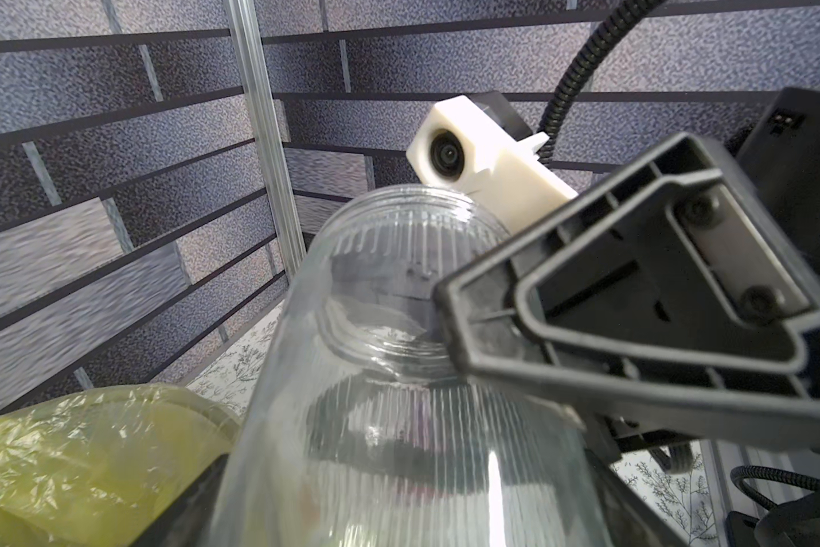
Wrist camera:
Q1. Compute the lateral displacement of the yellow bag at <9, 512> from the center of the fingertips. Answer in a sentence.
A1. The side-to-side move that centers the gripper on the yellow bag at <9, 512> is 21.5 cm to the left.

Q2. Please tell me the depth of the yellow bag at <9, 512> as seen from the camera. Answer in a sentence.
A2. The estimated depth of the yellow bag at <9, 512> from the camera is 21.2 cm.

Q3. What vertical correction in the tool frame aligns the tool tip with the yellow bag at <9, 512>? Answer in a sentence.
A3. Seen from the wrist camera, the yellow bag at <9, 512> sits off the gripper axis vertically, at 12.9 cm down.

